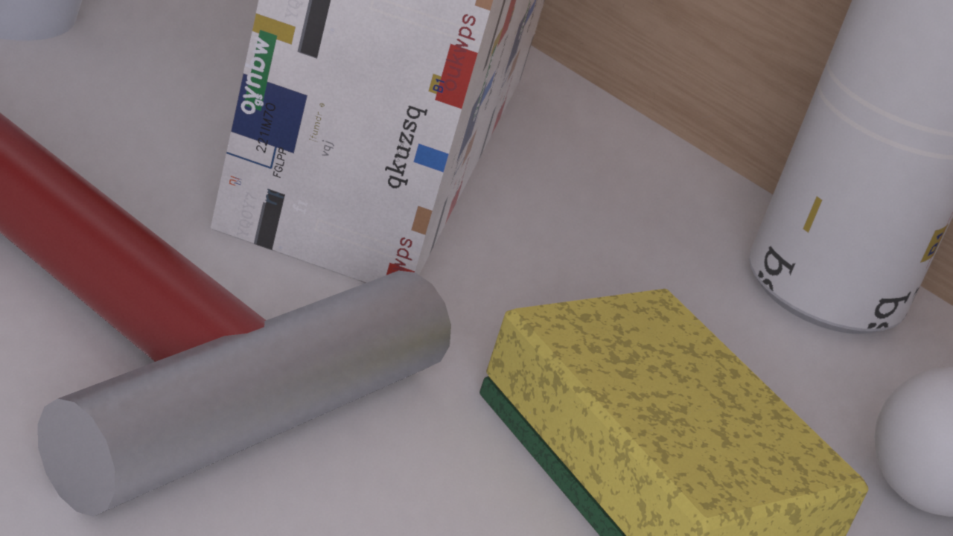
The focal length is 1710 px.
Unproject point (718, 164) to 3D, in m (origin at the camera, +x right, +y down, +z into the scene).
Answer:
(0.086, -0.037, 0.611)

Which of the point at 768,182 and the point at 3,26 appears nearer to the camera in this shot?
the point at 3,26

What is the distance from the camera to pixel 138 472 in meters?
0.37

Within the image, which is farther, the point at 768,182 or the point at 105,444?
the point at 768,182

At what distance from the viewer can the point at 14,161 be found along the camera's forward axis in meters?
0.44

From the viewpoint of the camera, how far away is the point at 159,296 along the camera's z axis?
0.41m

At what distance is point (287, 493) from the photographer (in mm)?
400

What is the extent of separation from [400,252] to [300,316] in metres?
0.07

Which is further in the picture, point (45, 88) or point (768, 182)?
point (768, 182)

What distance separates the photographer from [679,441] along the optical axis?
0.41m

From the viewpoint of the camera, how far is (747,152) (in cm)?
60.5

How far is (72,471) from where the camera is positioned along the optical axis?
373 mm

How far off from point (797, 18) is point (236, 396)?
0.904 ft

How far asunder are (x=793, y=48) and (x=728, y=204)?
57mm

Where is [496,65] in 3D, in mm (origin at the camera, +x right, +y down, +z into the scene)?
(6, -60, 508)

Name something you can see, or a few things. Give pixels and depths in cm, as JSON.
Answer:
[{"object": "hammer", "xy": [205, 337], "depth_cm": 40.6}]

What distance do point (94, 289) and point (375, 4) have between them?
102mm

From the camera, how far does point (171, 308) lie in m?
0.41
